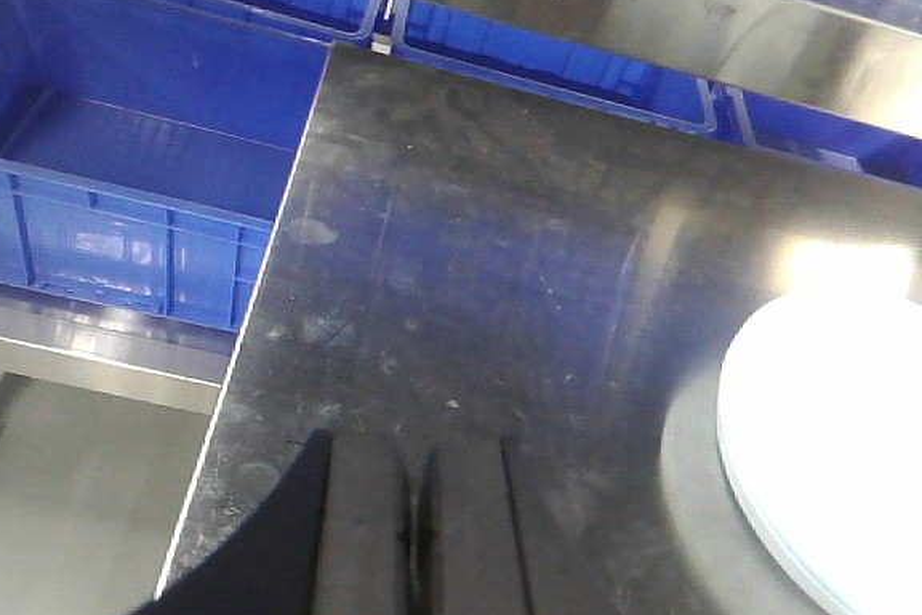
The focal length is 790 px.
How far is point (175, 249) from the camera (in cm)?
74.5
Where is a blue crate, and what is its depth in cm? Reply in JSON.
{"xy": [444, 37], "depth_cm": 107.5}
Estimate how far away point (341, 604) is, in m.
0.081
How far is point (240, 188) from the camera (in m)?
0.969
